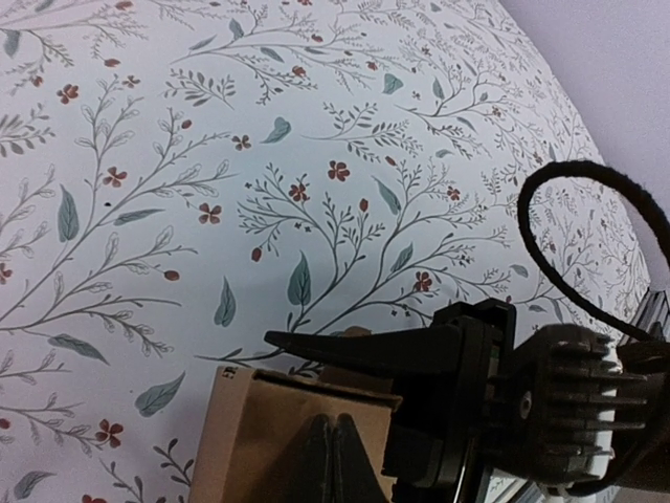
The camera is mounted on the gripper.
How far does the point at <541, 345> lie from the point of view of this shot?
Answer:
approximately 2.7 in
In this photo, does the point at <288, 282> lie less than 13 in from the point the shot was taken from? Yes or no?
Answer:
yes
In this picture, how far from the camera is the point at <81, 245>?
Answer:
approximately 6.3 in
Which of the point at <564, 268> and the point at <91, 116> is at the front, depth-wise?
Answer:
the point at <91, 116>
camera to the point at <451, 200> distance pls
Answer:
approximately 11.0 in
